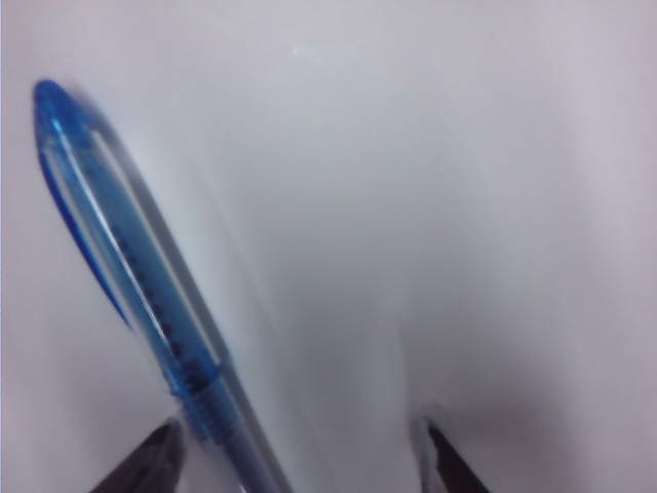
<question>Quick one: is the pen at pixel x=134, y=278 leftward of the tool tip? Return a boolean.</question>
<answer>true</answer>
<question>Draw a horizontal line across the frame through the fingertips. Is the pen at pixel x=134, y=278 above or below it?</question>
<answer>above</answer>
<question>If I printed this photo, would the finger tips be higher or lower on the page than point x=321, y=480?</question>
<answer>higher</answer>
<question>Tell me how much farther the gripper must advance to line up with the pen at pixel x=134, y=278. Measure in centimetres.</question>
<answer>about 2.0 centimetres</answer>
